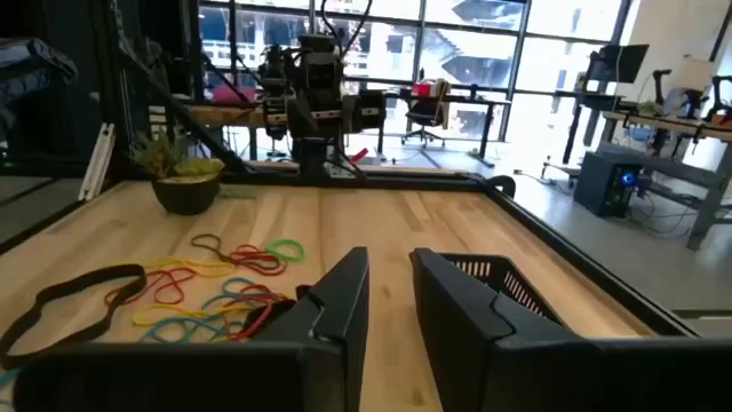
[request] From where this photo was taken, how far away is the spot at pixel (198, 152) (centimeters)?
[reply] I'd say 76.1 centimeters.
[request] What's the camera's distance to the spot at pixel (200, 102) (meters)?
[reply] It's roughly 1.588 meters from the lens.
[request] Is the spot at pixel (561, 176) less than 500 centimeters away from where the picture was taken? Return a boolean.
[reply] true
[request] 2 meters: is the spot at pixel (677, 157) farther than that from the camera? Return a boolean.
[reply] true
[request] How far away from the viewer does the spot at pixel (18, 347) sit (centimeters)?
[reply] Its depth is about 30.7 centimeters.
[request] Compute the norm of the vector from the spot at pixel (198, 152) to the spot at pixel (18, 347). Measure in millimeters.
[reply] My estimate is 508 millimeters.
